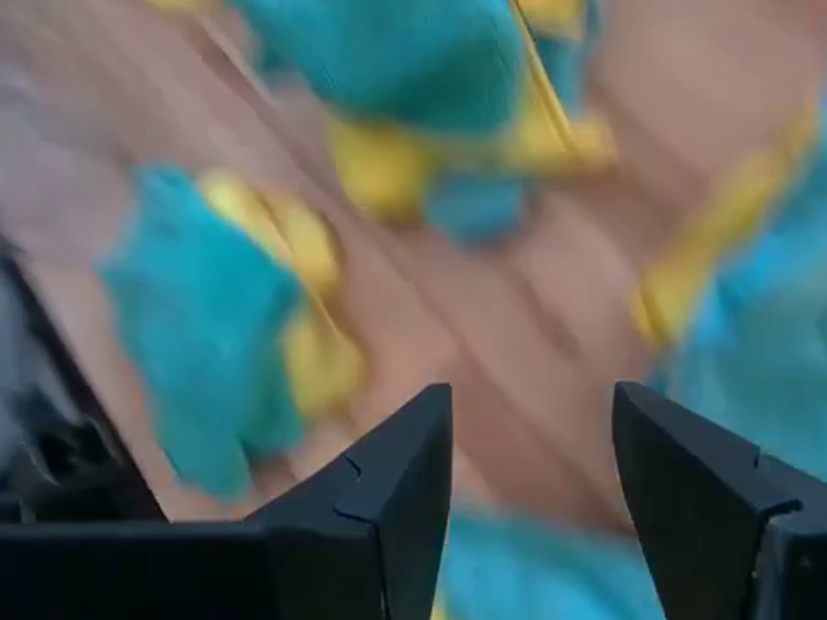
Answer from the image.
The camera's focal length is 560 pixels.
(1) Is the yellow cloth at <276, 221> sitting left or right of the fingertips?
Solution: Left.
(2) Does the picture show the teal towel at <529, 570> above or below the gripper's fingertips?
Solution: Below.
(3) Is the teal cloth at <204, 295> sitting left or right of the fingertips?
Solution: Left.
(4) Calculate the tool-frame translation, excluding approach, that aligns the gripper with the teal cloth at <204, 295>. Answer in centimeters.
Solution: Left: 15.9 cm / down: 3.9 cm.
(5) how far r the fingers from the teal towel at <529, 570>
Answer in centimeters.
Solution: ~17.3 cm.
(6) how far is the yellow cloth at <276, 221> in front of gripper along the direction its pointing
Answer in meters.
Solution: ~0.238 m.
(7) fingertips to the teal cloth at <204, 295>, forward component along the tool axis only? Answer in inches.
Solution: ~7.1 in.
